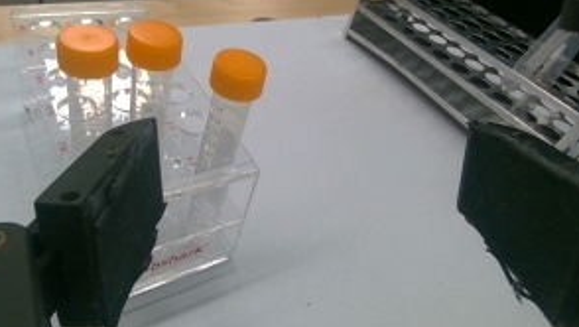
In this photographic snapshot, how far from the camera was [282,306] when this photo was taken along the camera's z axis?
22.7 centimetres

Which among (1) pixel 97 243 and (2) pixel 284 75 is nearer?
(1) pixel 97 243

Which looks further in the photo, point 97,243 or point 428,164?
point 428,164

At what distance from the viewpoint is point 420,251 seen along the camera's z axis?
0.924ft

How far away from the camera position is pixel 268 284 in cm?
23.3

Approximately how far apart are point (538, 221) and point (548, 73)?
33.3 centimetres

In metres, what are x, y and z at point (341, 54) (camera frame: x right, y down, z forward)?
(0.055, -0.116, 0.448)

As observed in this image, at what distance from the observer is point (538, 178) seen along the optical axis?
0.266ft

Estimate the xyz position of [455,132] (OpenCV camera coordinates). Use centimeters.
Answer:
(15.0, -2.8, 39.4)

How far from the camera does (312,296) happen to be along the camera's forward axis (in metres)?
0.237

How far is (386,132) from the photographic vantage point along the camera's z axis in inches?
14.39

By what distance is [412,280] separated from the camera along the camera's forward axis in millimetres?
263

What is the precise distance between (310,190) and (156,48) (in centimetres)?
16.5

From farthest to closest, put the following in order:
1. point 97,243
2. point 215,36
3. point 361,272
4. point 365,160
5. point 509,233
point 215,36
point 365,160
point 361,272
point 509,233
point 97,243

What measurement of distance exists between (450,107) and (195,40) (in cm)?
24.2

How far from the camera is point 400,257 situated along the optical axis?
10.78 inches

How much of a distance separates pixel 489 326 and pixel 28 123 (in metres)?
0.308
